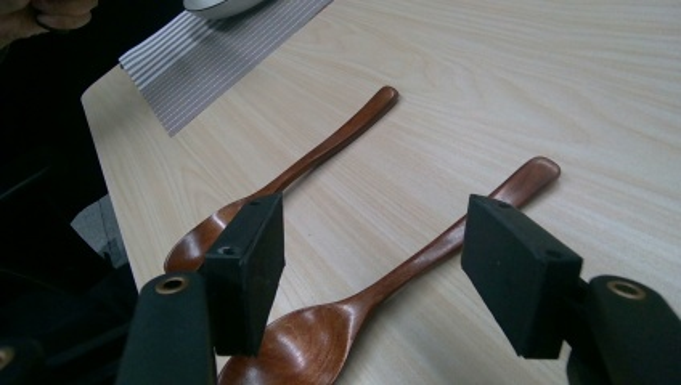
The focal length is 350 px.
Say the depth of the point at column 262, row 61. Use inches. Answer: 13.7 inches
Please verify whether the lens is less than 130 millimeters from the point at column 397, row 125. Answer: No
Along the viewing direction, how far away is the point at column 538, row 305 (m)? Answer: 0.067 meters
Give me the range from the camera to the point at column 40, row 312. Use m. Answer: 0.370 meters
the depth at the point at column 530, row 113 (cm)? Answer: 18.8 centimeters
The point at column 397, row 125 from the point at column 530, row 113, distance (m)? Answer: 0.075 meters
